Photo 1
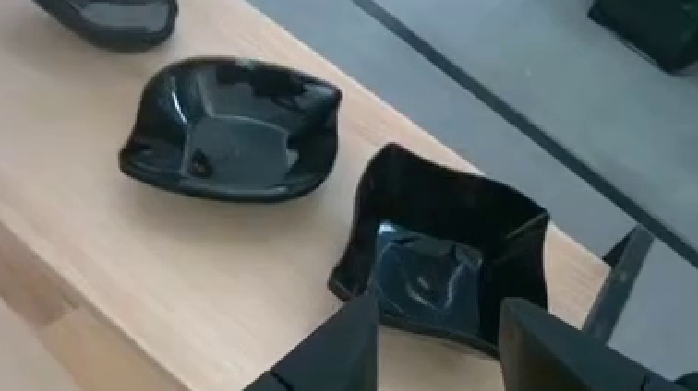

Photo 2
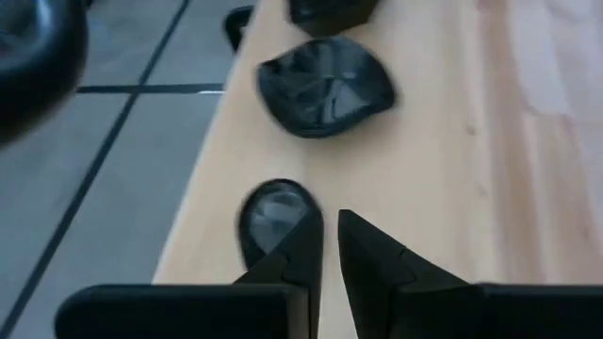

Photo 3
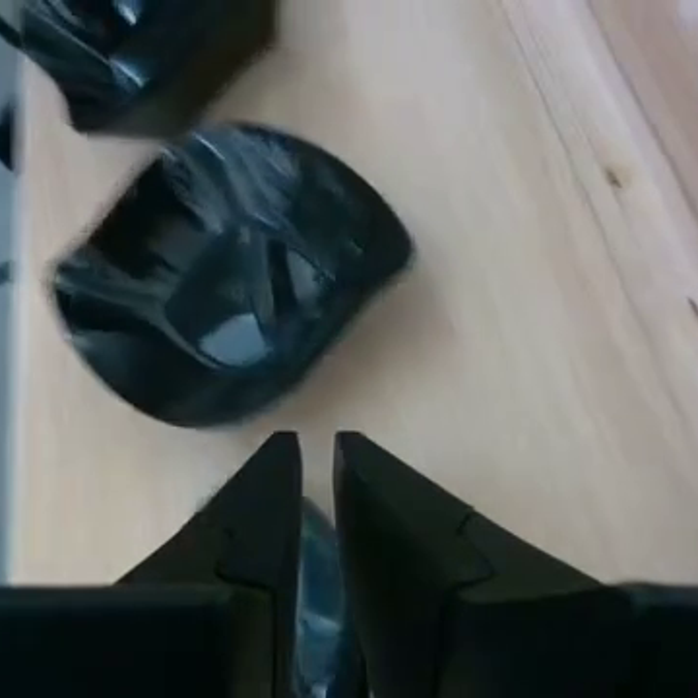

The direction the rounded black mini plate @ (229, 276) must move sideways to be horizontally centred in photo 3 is right.
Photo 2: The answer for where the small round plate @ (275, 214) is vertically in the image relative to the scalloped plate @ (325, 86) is down.
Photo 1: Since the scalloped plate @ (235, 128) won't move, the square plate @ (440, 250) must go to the left in the image to meet it.
